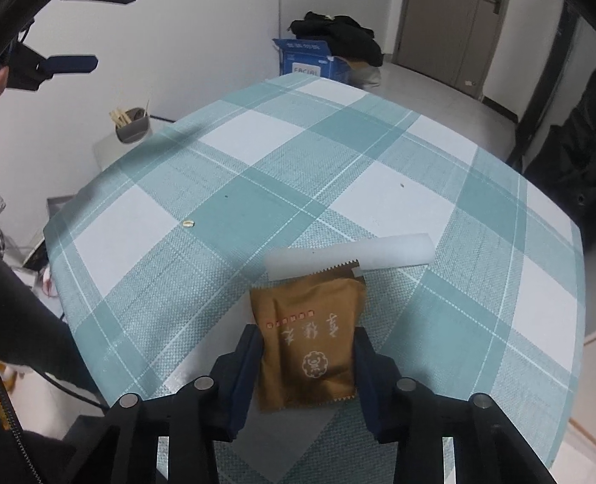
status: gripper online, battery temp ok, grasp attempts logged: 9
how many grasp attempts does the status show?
9 attempts
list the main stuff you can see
brown packet, white strip, checked tablecloth, black gripper fingers, blue box, door
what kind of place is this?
It looks like an indoor room with white walls and a table in the middle.
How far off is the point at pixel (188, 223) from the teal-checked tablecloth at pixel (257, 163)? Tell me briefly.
2.8 inches or so.
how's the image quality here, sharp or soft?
It's a bit soft and grainy, but the main items are still easy to make out.
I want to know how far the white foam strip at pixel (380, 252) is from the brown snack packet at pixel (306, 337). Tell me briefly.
My estimate is 2.7 inches.
